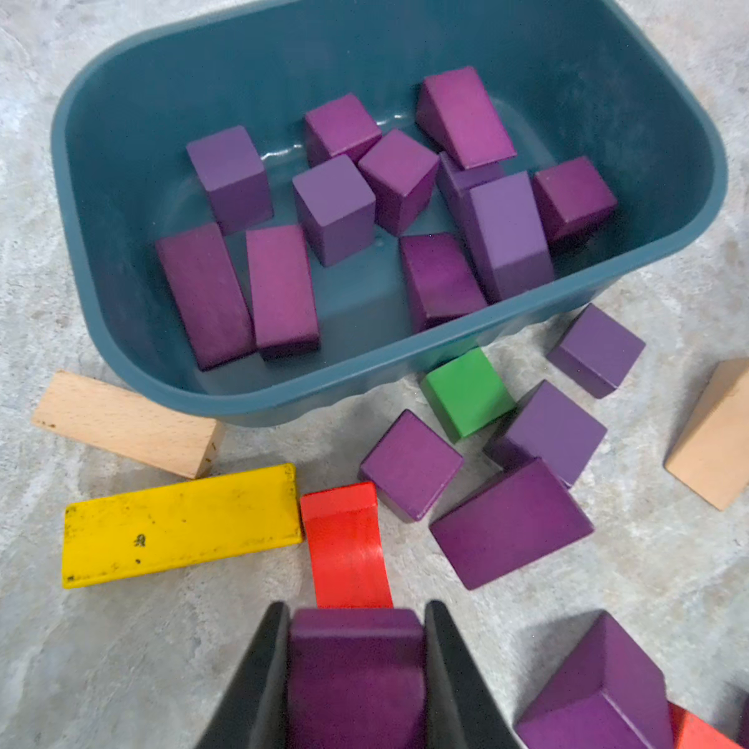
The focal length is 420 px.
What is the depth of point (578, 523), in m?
0.142
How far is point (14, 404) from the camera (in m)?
0.190
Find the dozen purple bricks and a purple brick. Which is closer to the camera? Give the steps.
Dozen purple bricks: at (336, 207), depth ≈ 18.8 cm
Purple brick: at (356, 680), depth ≈ 7.6 cm
Depths: 7.6 < 18.8
Closer: purple brick
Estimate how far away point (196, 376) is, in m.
0.191
